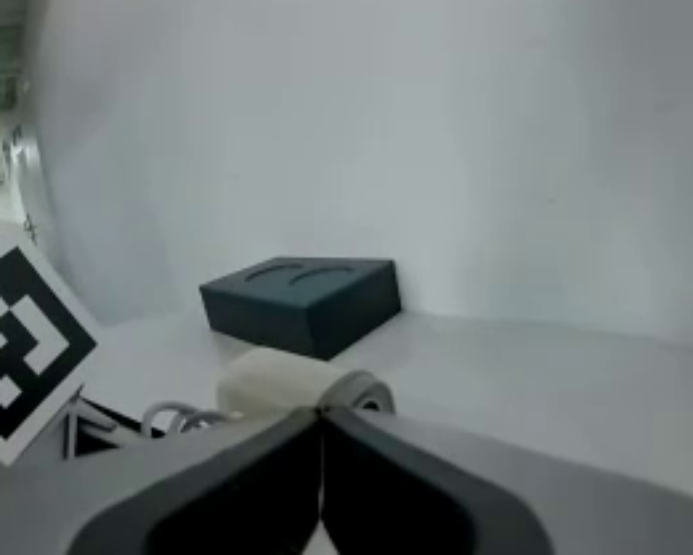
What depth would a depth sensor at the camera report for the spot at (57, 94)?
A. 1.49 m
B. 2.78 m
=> A
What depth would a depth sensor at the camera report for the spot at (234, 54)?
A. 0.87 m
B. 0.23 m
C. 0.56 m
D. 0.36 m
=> C
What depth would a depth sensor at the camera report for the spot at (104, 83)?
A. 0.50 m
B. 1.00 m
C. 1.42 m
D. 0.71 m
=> B
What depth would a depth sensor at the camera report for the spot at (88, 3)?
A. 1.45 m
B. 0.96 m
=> B
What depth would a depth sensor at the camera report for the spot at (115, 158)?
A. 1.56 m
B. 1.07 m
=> B
